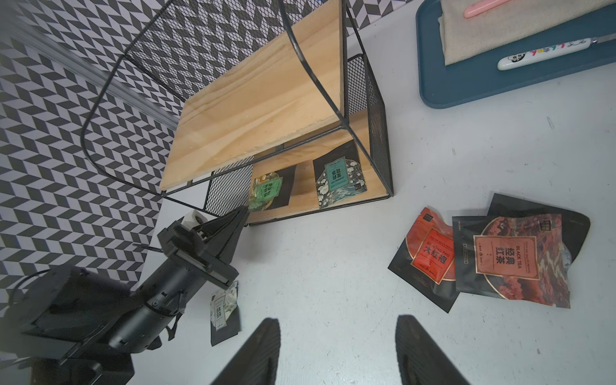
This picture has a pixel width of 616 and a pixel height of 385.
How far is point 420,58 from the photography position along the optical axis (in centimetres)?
34.2

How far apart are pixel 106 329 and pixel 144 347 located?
0.053m

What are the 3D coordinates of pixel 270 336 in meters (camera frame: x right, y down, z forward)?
(-0.019, 0.049, 0.083)

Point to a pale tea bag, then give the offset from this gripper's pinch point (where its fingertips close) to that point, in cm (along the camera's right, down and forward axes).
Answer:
(223, 305), offset (-17.1, 12.4, 28.8)

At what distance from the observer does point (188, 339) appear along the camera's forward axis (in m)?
0.399

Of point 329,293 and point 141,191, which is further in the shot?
point 141,191

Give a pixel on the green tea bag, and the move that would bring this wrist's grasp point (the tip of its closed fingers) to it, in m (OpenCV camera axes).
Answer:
(267, 192), offset (-0.098, -0.063, 0.309)

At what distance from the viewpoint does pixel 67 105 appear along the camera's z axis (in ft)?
1.882

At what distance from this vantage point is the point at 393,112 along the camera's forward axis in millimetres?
342

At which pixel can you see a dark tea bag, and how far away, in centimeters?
(533, 208), 22.4 centimeters

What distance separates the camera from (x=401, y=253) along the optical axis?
0.270 meters

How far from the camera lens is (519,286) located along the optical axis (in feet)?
0.667

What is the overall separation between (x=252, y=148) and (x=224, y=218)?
147mm

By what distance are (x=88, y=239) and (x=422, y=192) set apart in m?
0.827

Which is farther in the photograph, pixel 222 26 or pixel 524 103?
pixel 222 26

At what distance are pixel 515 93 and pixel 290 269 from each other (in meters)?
0.377

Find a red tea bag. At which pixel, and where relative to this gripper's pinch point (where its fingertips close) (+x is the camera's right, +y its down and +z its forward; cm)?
[429,255], offset (12.8, 1.0, 15.7)

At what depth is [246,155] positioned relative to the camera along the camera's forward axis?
8.71 inches

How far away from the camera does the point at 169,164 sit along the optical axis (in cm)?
29.7

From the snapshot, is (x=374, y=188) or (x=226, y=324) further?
(x=226, y=324)

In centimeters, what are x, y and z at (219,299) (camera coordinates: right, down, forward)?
(-18.2, 16.9, 39.2)

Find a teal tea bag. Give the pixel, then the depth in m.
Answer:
(339, 178), 0.332 m

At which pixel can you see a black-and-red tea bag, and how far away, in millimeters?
[509, 260], 208 millimeters
